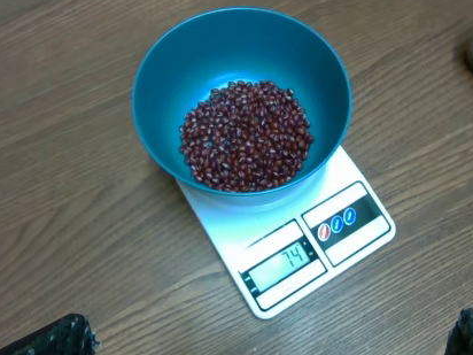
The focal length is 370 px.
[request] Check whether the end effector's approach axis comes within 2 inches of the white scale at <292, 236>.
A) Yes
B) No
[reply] B
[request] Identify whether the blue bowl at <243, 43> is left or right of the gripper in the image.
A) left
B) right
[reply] A
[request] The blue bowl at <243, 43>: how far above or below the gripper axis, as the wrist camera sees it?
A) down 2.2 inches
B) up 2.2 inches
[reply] B
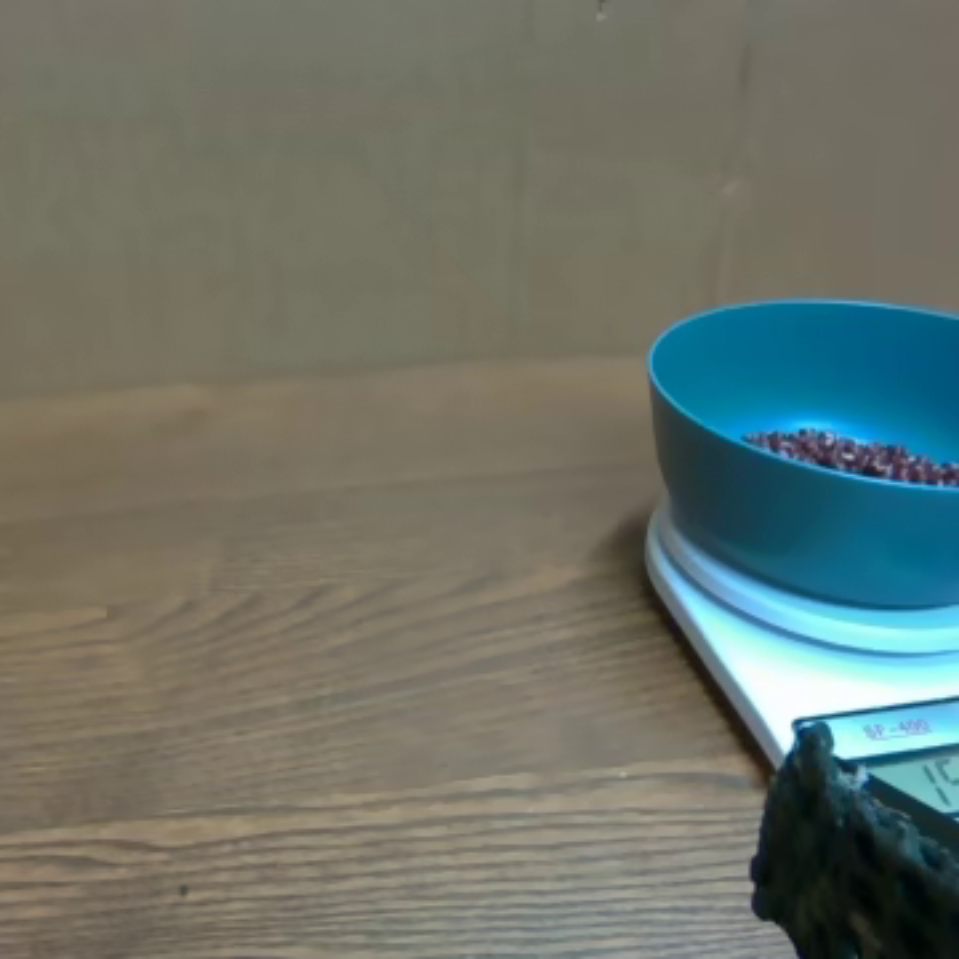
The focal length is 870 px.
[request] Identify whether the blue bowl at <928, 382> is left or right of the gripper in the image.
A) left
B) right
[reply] B
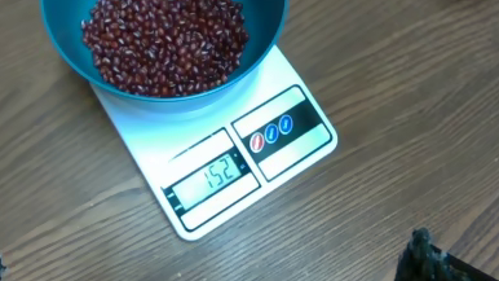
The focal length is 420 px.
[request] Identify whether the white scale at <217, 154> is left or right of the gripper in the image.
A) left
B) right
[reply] B
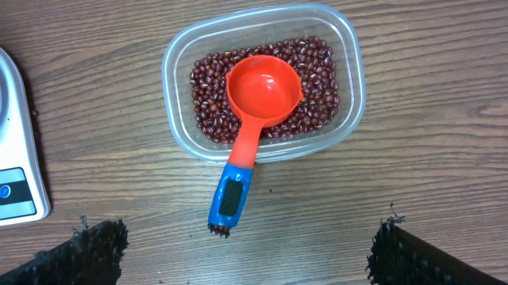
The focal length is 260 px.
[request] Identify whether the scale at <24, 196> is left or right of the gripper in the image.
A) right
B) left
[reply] B
